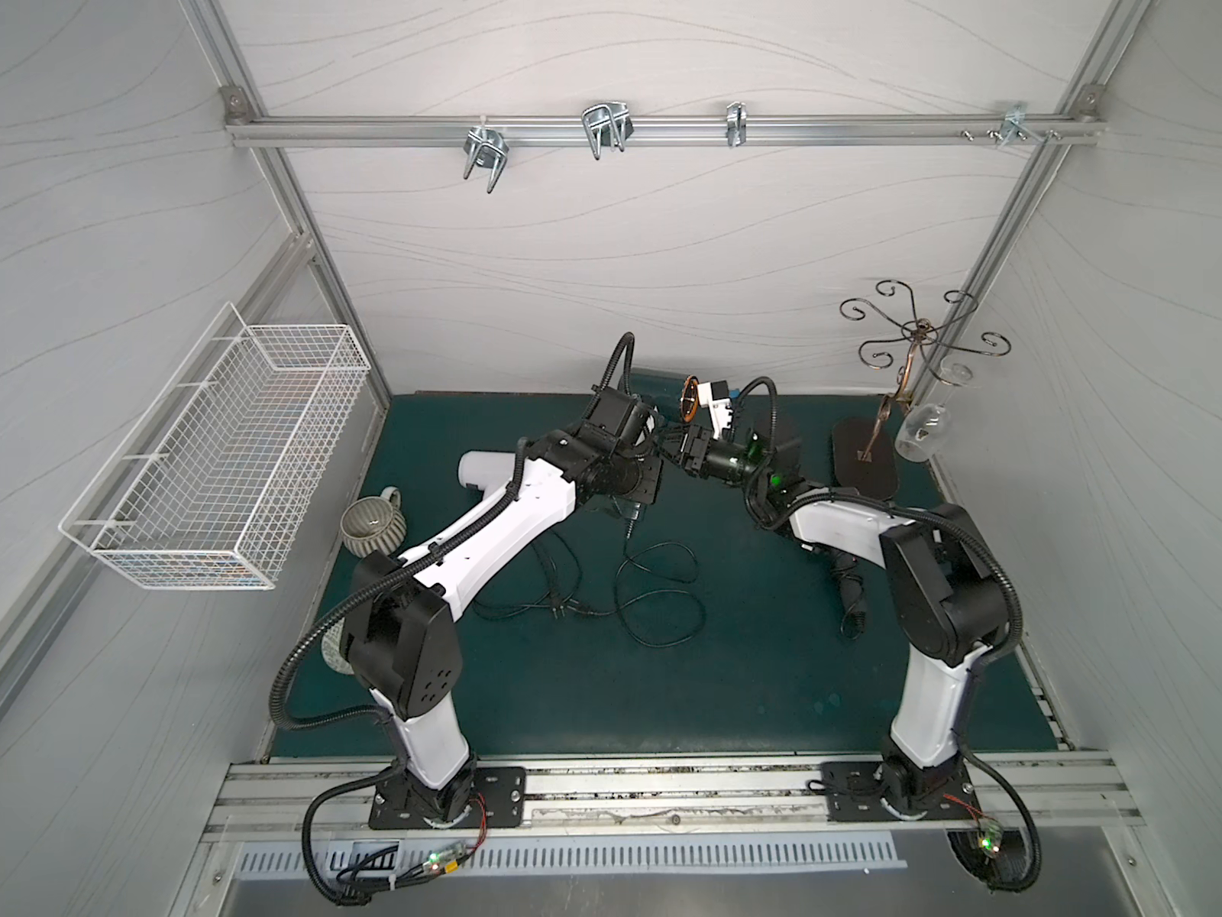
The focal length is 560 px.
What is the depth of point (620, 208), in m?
0.939
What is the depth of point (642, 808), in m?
0.742
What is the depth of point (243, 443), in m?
0.737
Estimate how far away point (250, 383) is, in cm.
78.5
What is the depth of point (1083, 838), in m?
0.720
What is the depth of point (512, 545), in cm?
53.5
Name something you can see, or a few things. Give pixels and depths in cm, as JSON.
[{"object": "metal glass holder stand", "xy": [925, 341], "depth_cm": 88.5}, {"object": "clear wine glass", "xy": [922, 428], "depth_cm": 88.0}, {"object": "small metal clamp", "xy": [735, 130], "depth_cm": 79.8}, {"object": "aluminium top rail", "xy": [243, 131], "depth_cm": 79.1}, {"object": "metal bolt bracket", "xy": [1015, 124], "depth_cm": 78.2}, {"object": "metal hook bracket", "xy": [488, 142], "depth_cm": 80.3}]
